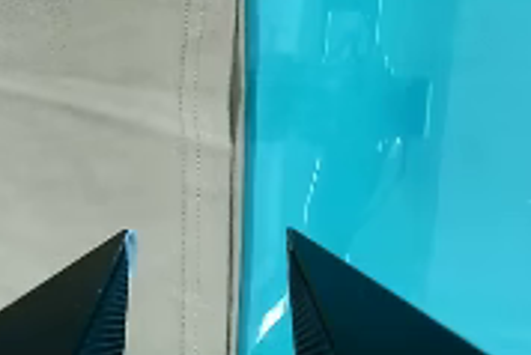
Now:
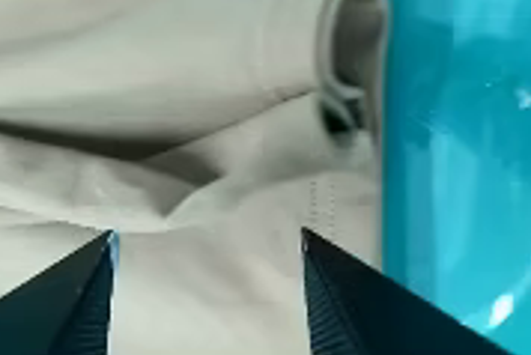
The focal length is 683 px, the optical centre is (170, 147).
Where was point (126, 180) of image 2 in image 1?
out of view
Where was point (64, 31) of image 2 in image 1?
out of view
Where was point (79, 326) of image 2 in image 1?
on the gripper
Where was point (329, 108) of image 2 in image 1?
out of view
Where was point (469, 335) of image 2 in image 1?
on the gripper
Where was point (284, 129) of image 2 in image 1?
out of view
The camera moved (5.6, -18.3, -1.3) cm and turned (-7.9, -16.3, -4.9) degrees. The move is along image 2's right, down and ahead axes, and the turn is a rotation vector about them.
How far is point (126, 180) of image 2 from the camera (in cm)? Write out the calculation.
In image 1: out of view, so can't triangulate
Depth ≈ 24.3 cm
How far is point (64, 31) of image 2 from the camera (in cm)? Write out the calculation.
In image 1: out of view, so can't triangulate
Depth ≈ 23.5 cm
